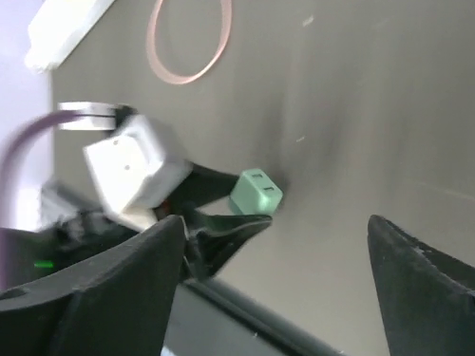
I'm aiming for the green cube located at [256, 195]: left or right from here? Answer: Left.
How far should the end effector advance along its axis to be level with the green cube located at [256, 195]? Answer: The green cube located at [256, 195] is 123 mm ahead.
